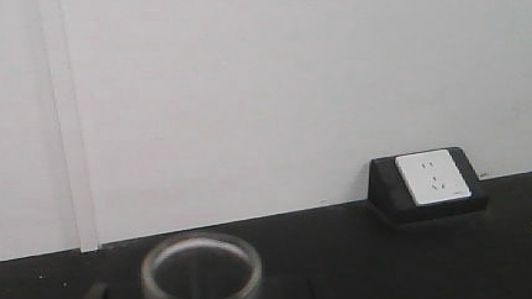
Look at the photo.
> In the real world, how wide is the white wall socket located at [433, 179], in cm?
8.3 cm
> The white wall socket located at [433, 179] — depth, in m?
0.889 m
